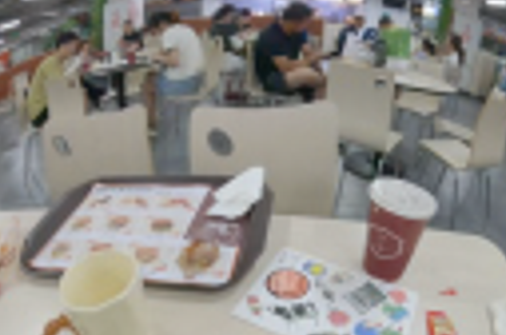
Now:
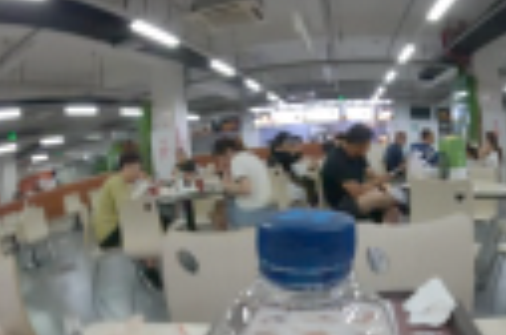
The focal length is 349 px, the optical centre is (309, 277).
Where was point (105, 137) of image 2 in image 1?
[62, 13]
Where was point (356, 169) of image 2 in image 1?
[292, 45]
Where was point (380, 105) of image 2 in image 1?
out of view
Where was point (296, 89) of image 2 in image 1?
out of view
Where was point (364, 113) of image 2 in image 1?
out of view
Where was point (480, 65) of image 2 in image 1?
out of view
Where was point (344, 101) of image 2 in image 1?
out of view
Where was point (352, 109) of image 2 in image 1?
out of view
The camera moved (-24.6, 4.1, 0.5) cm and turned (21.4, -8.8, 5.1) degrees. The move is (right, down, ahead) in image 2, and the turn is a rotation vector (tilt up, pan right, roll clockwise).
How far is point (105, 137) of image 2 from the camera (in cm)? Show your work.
In image 1: (62, 13)
Lens distortion: too large to triangulate
Depth ~ 663.3 cm
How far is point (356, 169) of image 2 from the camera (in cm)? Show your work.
In image 1: (292, 45)
Lens distortion: too large to triangulate
Depth ~ 259.3 cm
